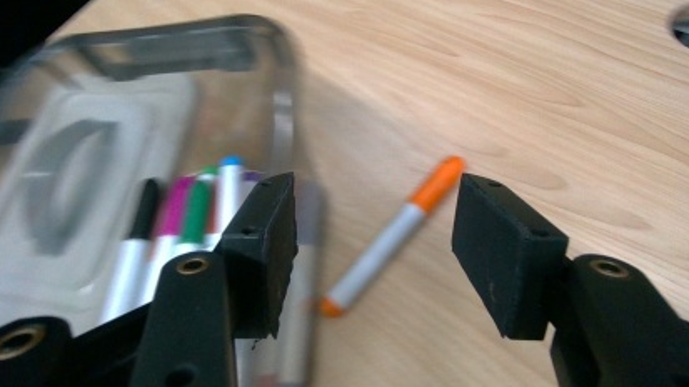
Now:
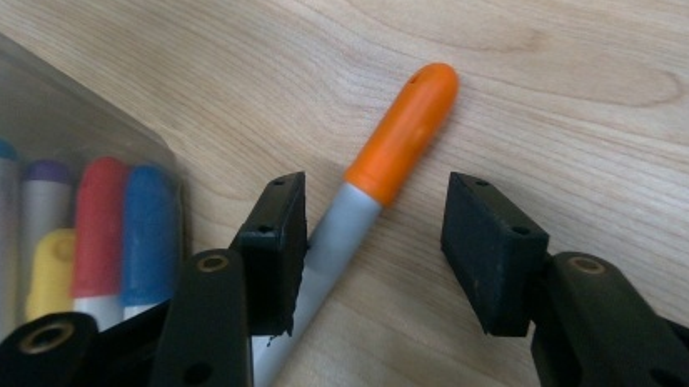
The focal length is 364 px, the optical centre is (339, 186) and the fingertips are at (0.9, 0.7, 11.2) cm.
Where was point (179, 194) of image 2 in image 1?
[318, 204]
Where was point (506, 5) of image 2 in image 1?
[491, 134]
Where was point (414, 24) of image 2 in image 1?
[447, 135]
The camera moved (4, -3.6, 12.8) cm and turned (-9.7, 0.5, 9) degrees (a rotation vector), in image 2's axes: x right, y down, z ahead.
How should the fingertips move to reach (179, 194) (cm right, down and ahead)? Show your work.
In image 1: (318, 204)
Lens distortion: small
Without the rotation = (318, 204) rotated by (9.7, -0.5, -9) degrees = (313, 146)
Parallax in x = 313 − 179 = 134 px
Pixels from centre = 313 − 339 = -26 px
Depth = (focal length × move right − pixels from centre × move ahead) / parallax = (364 × 4 − (-26) × 12.8) / 134 = (1456 − (-332.8)) / 134 = 1788.8 / 134 = 13.3 cm
Right of the camera = (x − centre x) × depth / focal length = (179 − 339) × 13.3 / 364 = -5.8 cm
Down from the camera = (y − centre y) × depth / focal length = (194 − 186) × 13.3 / 364 = 0.3 cm
Offset = (right, down, depth) − fingertips = (-5.8, 0.3, 13.3) − (0.9, 0.7, 11.2) = (-6.7, -0.4, 2.1) cm
If I closed now, would that point be between the fingertips? no
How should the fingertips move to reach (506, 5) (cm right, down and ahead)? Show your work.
In image 1: (491, 134)
Lens distortion: small
Without the rotation = (491, 134) rotated by (9.7, -0.5, -9) degrees = (479, 45)
Parallax in y = 45 − 5 = 40 px
Pixels from centre = 45 − 186 = -141 px
Depth = (focal length × move down − pixels from centre × move ahead) / parallax = (364 × (-3.6) − (-141) × 12.8) / 40 = (-1310.4 − (-1804.8)) / 40 = 494.4 / 40 = 12.4 cm
Right of the camera = (x − centre x) × depth / focal length = (506 − 339) × 12.4 / 364 = 5.7 cm
Down from the camera = (y − centre y) × depth / focal length = (5 − 186) × 12.4 / 364 = -6.2 cm
Offset = (right, down, depth) − fingertips = (5.7, -6.2, 12.4) − (0.9, 0.7, 11.2) = (4.8, -6.9, 1.2) cm
If I closed now, would that point be between the fingertips? no
